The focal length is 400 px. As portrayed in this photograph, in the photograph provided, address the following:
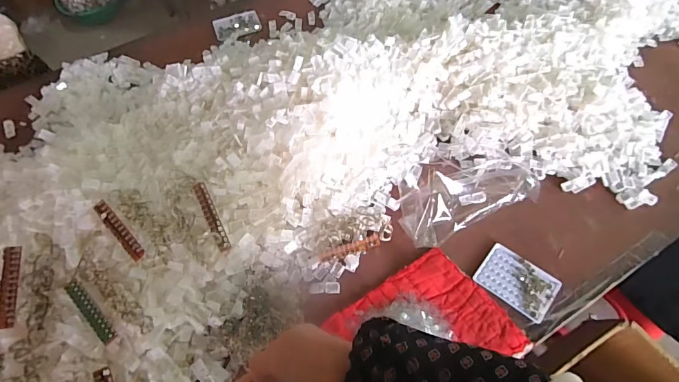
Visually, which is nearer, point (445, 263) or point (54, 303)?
point (54, 303)

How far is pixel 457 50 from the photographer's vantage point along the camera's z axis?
912 millimetres

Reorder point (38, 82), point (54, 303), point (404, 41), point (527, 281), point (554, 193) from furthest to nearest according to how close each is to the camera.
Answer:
point (38, 82)
point (404, 41)
point (554, 193)
point (527, 281)
point (54, 303)

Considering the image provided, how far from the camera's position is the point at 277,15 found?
3.890 feet

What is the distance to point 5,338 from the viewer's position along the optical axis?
0.606 meters

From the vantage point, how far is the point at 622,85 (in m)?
0.898

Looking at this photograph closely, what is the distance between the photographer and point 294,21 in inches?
45.77

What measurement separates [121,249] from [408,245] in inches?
19.78

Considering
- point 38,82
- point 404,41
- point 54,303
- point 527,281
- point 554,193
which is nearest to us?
point 54,303

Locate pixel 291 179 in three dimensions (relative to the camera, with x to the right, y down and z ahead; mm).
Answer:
(-88, -21, 732)

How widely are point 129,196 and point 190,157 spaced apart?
0.424 ft

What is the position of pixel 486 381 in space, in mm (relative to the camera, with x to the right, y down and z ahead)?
(134, 174, 363)

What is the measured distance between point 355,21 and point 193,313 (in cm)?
84.5

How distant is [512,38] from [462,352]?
78.6cm

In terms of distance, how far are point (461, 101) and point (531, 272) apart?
39.4 cm

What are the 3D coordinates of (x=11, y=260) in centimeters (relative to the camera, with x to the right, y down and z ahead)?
(-51.3, 11.0, 62.1)

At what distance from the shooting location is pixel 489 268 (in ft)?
2.427

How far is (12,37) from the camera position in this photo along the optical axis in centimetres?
126.6

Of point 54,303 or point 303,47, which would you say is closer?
point 54,303

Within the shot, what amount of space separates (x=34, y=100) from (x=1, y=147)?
0.150 m

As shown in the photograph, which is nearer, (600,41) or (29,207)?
(29,207)

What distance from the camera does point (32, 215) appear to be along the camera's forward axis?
26.12 inches

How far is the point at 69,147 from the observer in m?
0.757
